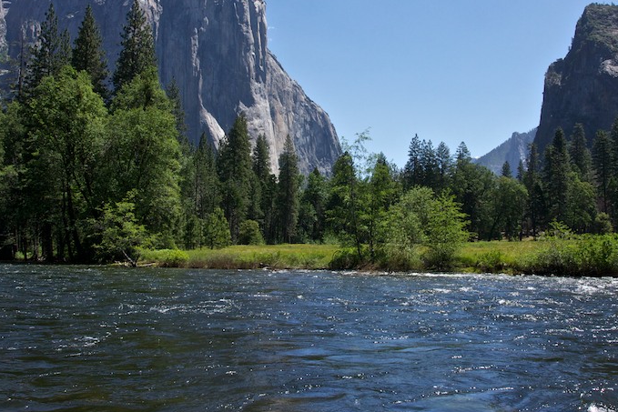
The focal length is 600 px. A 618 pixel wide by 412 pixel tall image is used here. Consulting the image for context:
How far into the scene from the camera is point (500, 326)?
44.2ft

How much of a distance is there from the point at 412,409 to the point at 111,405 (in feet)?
11.3

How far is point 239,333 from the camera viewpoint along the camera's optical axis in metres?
12.4

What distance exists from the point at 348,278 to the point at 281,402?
23.1 m

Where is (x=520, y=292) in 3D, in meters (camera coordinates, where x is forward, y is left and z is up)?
(21.74, -7.63, -3.11)

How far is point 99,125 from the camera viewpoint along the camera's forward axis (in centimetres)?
3867

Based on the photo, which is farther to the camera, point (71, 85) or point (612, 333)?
point (71, 85)

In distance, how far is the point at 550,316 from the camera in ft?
50.0

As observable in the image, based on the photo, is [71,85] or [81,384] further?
[71,85]

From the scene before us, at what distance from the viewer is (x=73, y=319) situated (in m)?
14.0

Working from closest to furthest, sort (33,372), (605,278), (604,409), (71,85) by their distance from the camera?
(604,409), (33,372), (605,278), (71,85)

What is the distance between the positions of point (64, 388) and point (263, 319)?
692 centimetres

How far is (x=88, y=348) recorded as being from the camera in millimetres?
10485

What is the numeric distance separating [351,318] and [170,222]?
30.0m

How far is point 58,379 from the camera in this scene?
27.2ft

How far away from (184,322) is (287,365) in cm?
492

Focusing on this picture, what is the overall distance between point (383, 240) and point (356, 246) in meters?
1.88

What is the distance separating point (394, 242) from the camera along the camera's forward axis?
3734 cm

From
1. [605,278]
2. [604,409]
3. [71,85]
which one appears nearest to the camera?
[604,409]

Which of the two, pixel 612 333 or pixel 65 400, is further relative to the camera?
pixel 612 333

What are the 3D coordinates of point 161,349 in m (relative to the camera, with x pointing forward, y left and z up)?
(10.41, 2.47, -2.41)

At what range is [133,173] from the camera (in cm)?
3955

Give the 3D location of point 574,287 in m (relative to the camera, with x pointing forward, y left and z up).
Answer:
(23.65, -10.48, -3.22)
